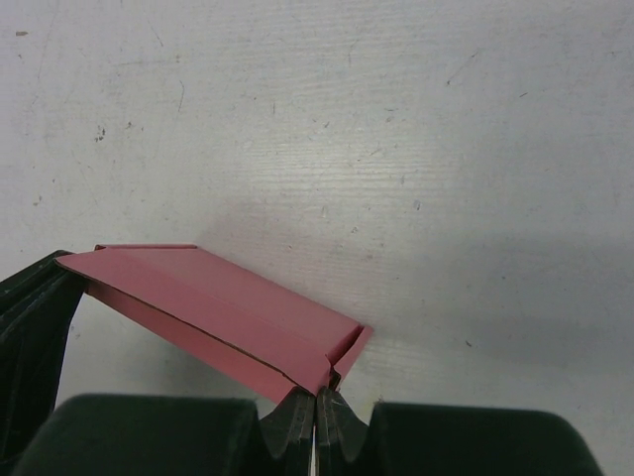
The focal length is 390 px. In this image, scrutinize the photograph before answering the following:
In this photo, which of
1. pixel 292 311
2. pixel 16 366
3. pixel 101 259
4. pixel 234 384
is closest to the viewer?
pixel 16 366

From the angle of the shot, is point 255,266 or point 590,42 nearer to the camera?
point 590,42

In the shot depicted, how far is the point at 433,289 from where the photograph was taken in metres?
0.215

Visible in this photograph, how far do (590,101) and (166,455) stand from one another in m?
0.231

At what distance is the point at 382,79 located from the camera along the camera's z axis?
218mm

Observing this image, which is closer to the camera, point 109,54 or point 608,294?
point 608,294

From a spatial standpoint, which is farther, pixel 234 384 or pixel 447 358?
pixel 234 384

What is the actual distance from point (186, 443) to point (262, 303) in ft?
0.515

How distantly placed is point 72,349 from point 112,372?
40 millimetres

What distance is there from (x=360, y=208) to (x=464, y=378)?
110 millimetres

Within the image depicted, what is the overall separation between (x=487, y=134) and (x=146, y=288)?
0.599ft

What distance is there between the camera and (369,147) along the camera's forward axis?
0.729ft

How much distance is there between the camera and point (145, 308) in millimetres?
171

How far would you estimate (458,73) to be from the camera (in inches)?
8.11

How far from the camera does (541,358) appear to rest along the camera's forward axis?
20.1 cm

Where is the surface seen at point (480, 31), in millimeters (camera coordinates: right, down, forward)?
(87, -107, 202)

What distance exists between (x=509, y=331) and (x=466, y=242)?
52mm

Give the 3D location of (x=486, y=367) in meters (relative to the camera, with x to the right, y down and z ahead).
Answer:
(0.093, 0.070, 0.209)

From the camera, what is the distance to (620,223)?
18.7 cm

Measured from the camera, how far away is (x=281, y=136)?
0.779 ft

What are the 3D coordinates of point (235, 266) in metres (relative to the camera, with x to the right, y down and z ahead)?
(-0.050, 0.019, 0.246)

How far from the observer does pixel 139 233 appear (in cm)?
27.3

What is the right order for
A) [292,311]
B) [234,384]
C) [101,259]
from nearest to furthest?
[101,259], [292,311], [234,384]
